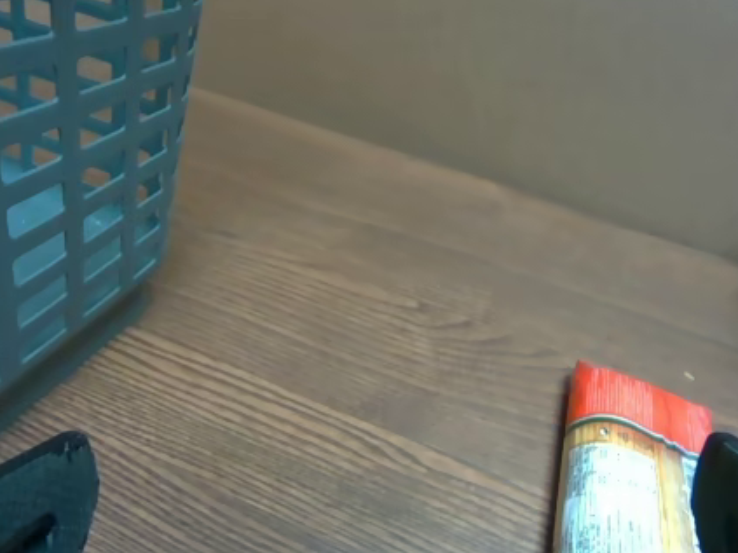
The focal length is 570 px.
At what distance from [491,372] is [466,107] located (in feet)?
1.12

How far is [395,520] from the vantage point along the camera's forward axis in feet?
0.89

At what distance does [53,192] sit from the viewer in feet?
0.75

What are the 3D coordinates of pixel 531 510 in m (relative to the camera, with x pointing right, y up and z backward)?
(0.083, -0.119, -0.288)

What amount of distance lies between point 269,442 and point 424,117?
17.22 inches

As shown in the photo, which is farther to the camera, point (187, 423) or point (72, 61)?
point (187, 423)

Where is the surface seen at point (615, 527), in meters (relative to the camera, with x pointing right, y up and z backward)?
(0.109, -0.112, -0.249)

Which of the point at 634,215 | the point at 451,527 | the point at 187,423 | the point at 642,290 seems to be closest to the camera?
the point at 451,527

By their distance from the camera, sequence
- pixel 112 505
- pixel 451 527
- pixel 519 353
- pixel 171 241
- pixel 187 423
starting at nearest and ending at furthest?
pixel 112 505
pixel 451 527
pixel 187 423
pixel 519 353
pixel 171 241

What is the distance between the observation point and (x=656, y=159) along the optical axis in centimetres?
55.6

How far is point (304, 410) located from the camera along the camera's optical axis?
31.3 centimetres

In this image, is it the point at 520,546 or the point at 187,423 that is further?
the point at 187,423

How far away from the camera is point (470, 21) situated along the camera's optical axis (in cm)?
56.0

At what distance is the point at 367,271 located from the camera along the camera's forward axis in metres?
0.43

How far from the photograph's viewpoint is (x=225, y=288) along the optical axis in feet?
1.26

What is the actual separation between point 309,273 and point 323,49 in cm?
33.0

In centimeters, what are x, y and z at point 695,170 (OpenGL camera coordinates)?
(32.4, 10.5, -54.7)

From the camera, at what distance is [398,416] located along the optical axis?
322mm

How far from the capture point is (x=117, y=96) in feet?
0.74

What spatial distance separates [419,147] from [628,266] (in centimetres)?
26.1

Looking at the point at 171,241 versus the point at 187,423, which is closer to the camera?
the point at 187,423

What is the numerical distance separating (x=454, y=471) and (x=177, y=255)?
0.24 m

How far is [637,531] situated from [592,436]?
56mm
